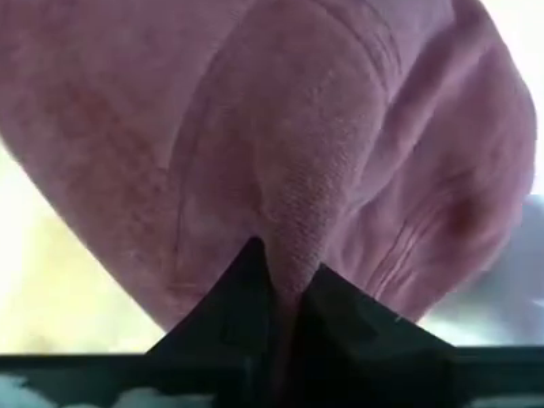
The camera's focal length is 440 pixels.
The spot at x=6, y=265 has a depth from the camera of 0.25 m.
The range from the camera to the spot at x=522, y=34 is 0.40 m.
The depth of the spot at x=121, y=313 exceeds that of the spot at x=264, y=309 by 0.21 m.
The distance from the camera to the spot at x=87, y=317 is 0.27 m.
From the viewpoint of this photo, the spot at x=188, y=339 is 0.06 m away.
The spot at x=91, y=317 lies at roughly 0.27 m from the camera.
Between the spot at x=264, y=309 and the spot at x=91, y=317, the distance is 0.24 m.
